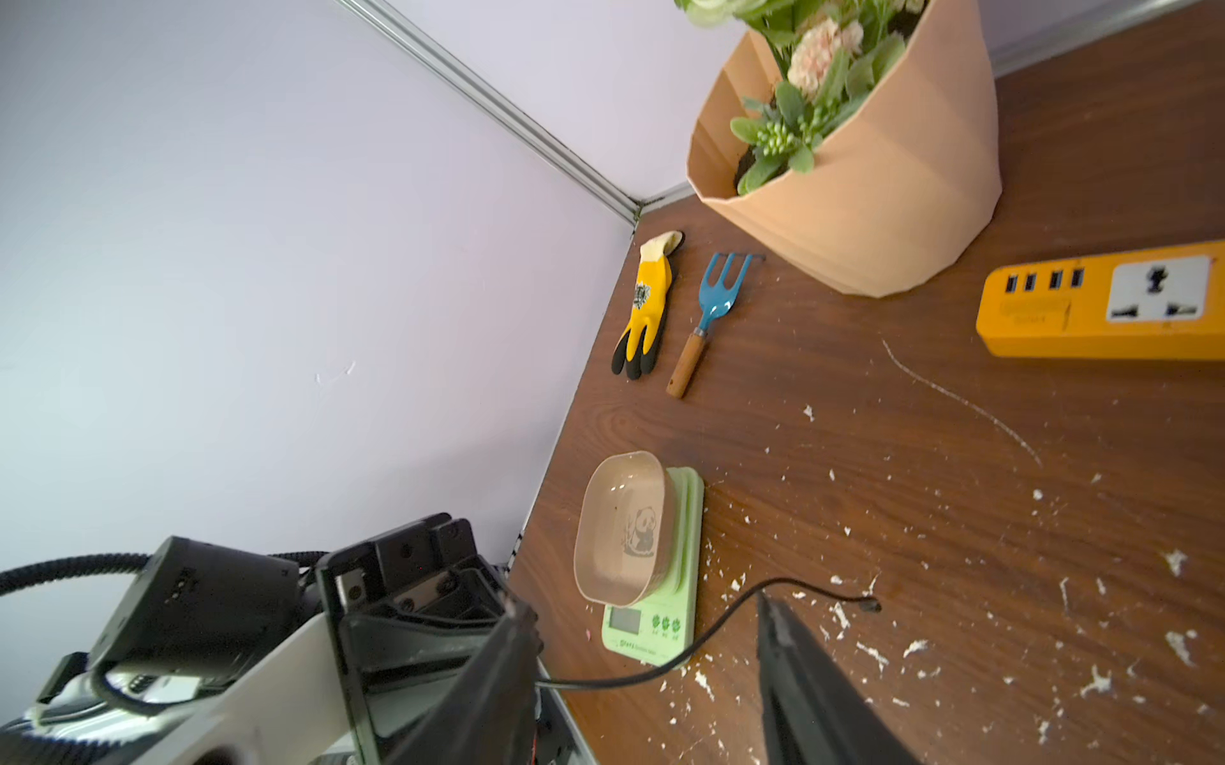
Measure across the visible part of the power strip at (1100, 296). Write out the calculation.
True size: about 5.7 cm
Edge pixels: (1100, 255), (1100, 357)
Size in pixels = 357 - 255 = 102 px
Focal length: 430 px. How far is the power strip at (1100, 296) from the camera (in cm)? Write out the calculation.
Distance from the camera = focal length * true size / size in pixels = 430 * 5.7 / 102 = 24.0 cm
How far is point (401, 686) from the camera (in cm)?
18.8
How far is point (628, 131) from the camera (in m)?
0.685
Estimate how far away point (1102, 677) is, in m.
0.219
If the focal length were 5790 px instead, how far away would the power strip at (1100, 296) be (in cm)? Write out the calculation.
Distance from the camera = focal length * true size / size in pixels = 5790 * 5.7 / 102 = 323.6 cm
